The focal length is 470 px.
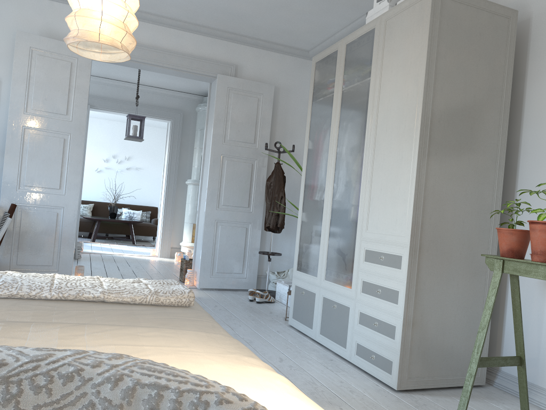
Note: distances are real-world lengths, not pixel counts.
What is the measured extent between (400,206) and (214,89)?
10.7 ft

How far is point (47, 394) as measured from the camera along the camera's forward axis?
1.09ft

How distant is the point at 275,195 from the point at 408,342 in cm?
272

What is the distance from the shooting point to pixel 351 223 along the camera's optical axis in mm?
5391

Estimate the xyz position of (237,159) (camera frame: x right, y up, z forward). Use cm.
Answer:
(-39, 60, 524)

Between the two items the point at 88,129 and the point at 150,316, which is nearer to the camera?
the point at 150,316

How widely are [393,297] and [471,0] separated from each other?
1.69 m

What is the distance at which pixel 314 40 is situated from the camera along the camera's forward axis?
5.16 metres

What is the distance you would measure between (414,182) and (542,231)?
2.22ft

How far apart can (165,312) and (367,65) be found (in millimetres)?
4702

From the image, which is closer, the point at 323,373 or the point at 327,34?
the point at 323,373

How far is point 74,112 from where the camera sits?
460 cm

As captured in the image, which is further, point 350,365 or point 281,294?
point 281,294

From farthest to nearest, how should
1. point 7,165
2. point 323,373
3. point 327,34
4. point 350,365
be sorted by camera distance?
point 327,34 → point 7,165 → point 350,365 → point 323,373

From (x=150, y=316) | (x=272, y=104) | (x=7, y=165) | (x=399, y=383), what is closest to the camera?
(x=150, y=316)

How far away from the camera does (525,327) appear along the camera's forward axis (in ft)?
8.71

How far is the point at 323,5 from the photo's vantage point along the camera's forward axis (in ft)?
14.1

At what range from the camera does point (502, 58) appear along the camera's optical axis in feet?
8.86

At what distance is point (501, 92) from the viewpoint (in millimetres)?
2706

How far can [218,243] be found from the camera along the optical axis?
17.0 ft

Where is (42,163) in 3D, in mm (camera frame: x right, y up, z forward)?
(-2180, 479, 4479)

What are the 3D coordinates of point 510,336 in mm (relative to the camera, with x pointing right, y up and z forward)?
(1375, -712, 2743)

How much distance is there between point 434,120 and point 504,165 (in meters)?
0.55
